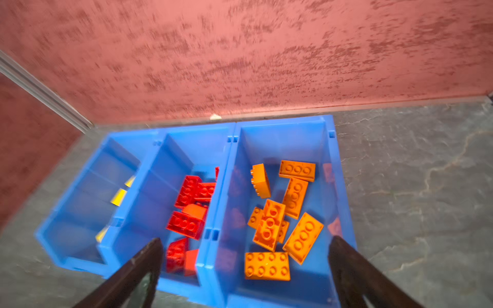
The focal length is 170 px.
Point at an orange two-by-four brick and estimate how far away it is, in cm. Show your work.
Position in the image: (300, 242)
Edge pixels: (291, 257), (314, 219)
Size in the image = √((314 - 291)² + (257 - 219)²) = 44 px
Actual size ≈ 6.5 cm
Depth = focal length · actual size / size in the image = 170 · 6.5 / 44 = 25.1 cm
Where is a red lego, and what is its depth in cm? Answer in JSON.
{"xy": [185, 225], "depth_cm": 32.6}
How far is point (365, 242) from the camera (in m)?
0.255
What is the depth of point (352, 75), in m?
0.365
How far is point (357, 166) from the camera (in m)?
0.320
